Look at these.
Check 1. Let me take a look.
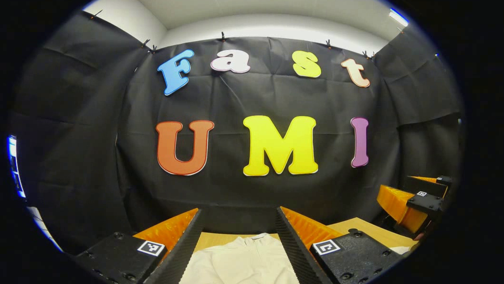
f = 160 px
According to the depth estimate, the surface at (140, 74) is 66.0 centimeters from the camera.
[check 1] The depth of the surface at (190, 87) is 71.0 centimeters.
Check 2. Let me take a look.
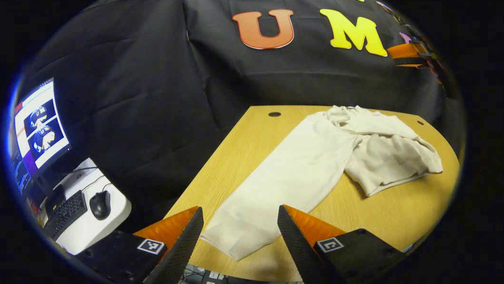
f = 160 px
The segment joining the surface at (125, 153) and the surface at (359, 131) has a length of 87.7 centimeters.
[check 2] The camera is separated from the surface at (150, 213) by 61.3 centimeters.
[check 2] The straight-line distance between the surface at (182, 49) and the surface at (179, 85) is 21.5 centimeters.
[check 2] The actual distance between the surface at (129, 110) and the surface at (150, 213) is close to 61.5 centimeters.
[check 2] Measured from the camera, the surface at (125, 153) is 49.3 centimeters away.
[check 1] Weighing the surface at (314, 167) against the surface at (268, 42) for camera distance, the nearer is the surface at (314, 167).
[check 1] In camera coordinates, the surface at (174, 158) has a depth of 64.3 centimeters.
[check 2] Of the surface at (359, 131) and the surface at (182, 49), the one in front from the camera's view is the surface at (359, 131).
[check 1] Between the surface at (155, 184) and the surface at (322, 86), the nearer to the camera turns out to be the surface at (155, 184).
